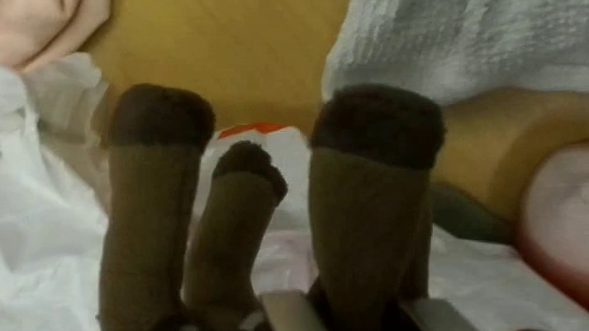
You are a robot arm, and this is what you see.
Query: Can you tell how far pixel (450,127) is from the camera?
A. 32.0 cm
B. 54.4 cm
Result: A.
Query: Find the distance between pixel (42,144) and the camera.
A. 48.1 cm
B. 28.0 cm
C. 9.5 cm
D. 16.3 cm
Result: B.
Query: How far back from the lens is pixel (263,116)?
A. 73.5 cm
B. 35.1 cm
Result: B.
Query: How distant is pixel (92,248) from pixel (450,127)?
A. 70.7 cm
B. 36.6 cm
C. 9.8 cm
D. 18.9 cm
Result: D.
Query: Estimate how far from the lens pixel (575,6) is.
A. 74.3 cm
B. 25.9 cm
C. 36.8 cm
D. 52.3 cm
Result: B.
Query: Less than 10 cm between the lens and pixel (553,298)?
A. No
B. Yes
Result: A.
